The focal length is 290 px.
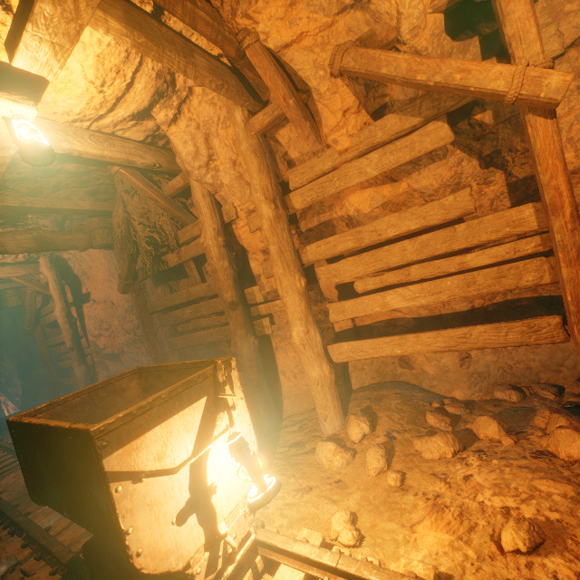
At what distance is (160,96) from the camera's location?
11.3ft

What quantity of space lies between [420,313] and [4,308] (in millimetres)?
11804

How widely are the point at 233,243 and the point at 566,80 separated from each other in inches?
155

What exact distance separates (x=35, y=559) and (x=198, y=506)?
231 centimetres

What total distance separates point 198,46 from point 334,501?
4401mm

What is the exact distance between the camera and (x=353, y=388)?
14.3 ft

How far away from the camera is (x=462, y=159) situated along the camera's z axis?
300 cm

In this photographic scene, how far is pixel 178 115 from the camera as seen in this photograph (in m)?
3.72

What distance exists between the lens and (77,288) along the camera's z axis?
8312mm

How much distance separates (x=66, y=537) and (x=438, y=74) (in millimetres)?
5478

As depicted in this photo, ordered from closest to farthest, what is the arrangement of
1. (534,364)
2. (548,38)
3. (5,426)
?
1. (548,38)
2. (534,364)
3. (5,426)

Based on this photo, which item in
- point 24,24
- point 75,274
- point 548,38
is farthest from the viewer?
point 75,274

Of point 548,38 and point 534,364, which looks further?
point 534,364

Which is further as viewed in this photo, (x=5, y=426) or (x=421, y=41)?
(x=5, y=426)

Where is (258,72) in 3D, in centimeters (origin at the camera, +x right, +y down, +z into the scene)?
(-31, -219, 292)

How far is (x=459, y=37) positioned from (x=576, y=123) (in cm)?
131

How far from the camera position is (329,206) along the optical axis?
3.88 metres

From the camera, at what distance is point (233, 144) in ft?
13.2

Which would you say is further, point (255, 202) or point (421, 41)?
point (255, 202)

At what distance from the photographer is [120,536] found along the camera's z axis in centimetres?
144

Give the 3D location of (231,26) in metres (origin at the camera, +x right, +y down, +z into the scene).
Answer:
(-0.53, -2.40, 2.64)

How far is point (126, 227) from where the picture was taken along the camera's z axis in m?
4.75

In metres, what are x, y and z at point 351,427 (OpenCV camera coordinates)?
(0.70, 1.57, 3.31)
